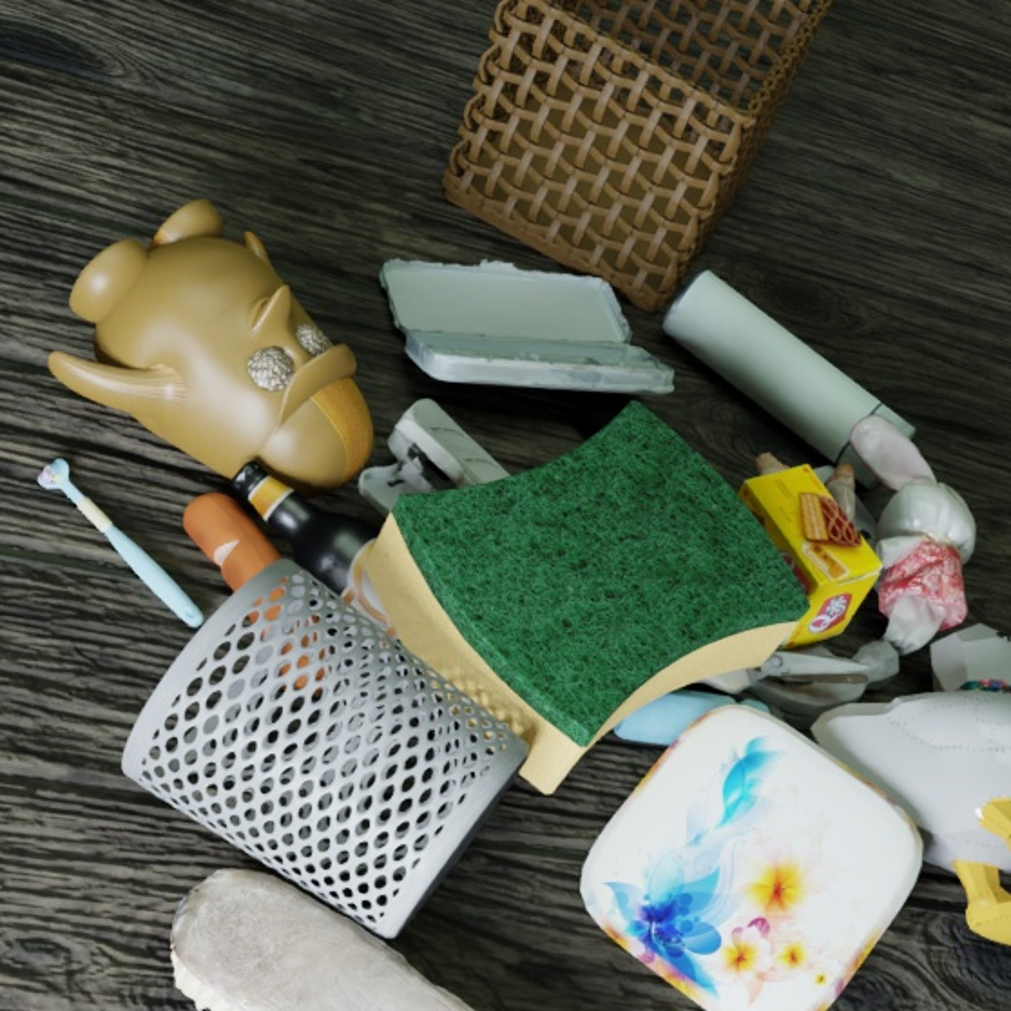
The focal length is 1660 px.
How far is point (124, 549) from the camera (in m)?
1.084
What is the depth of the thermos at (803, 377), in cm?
141.9
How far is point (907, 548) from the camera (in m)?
1.287
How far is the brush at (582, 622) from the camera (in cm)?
110.3
